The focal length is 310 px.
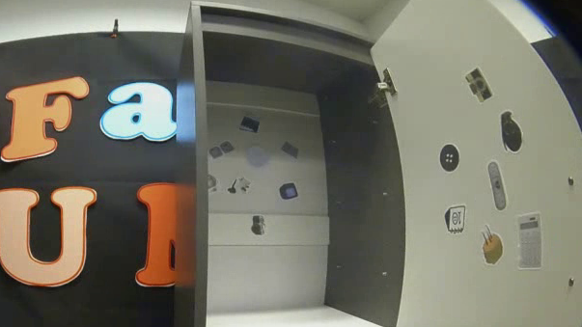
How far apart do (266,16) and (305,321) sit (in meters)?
0.655

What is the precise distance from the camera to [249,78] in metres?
0.743

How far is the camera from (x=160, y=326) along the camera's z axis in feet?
2.109

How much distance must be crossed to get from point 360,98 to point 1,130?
0.969 meters

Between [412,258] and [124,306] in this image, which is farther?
[124,306]

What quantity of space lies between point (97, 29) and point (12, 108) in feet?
1.510

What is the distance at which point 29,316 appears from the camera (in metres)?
0.492

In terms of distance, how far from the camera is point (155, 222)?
707 millimetres

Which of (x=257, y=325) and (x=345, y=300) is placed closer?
(x=257, y=325)

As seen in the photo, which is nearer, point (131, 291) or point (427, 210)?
point (427, 210)

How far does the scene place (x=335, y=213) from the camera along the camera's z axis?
0.745 meters

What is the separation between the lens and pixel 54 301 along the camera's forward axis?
1.766ft

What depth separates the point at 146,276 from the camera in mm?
661

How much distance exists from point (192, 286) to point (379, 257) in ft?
1.241

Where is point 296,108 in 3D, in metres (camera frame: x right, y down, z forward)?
(0.024, -0.167, 0.834)

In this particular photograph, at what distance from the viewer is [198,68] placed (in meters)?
0.411

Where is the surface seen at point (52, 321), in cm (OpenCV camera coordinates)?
(-59.7, 46.0, 51.8)

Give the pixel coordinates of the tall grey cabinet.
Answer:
[190, 271]
